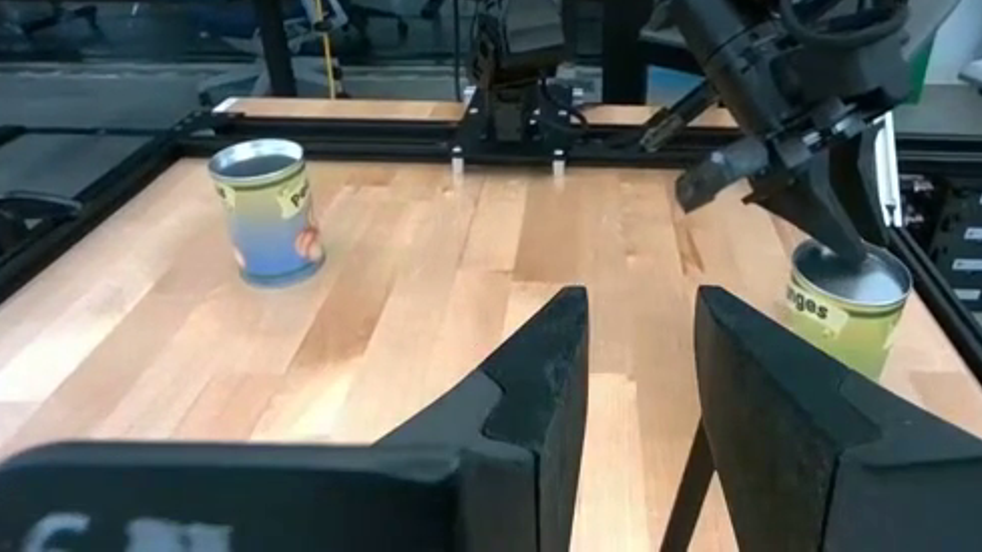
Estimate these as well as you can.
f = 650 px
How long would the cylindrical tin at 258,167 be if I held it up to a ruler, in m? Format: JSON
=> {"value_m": 0.115}
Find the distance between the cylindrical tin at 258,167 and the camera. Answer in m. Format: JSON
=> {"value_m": 0.491}
